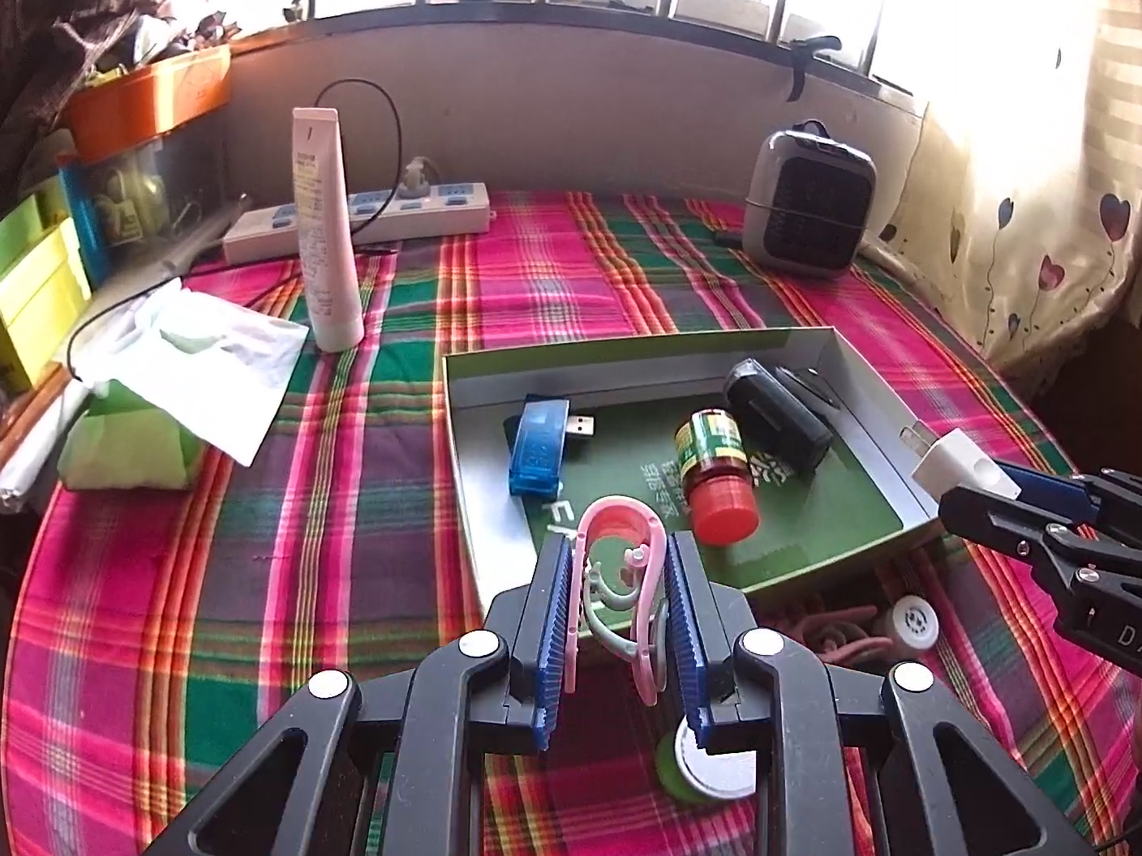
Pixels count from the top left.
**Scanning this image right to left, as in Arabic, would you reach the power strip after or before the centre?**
after

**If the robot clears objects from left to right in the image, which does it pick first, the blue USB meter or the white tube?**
the white tube

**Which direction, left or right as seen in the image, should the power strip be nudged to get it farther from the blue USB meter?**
left

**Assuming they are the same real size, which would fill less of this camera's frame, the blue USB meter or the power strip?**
the power strip

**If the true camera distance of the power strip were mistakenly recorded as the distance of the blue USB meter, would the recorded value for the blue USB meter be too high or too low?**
too high

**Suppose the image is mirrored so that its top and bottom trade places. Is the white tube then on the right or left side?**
left

